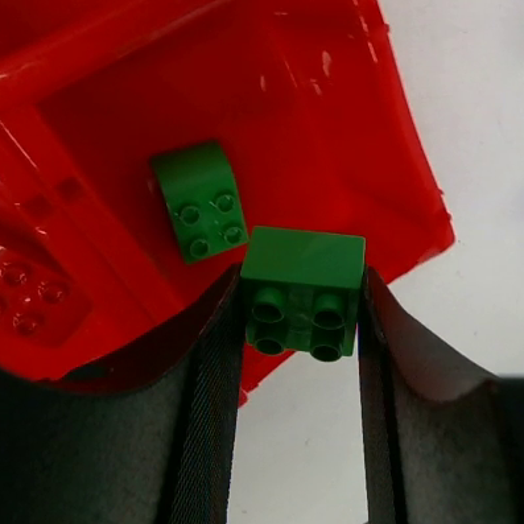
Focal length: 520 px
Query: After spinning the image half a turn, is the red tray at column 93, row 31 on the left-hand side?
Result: No.
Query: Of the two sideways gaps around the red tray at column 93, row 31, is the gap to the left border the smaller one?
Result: Yes.
